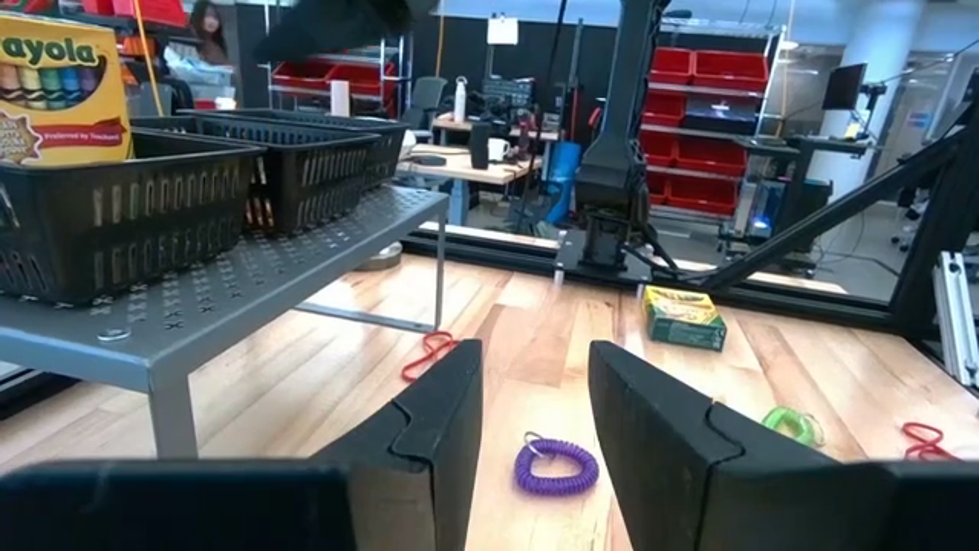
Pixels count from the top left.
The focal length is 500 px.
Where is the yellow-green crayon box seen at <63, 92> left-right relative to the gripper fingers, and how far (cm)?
left 19.5 cm
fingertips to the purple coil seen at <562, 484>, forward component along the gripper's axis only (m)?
0.146 m
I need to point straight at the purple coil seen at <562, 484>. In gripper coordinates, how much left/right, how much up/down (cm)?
right 3.1 cm and down 16.6 cm
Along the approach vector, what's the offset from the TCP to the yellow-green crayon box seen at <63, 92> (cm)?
12.8 cm
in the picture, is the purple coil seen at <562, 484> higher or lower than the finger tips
lower
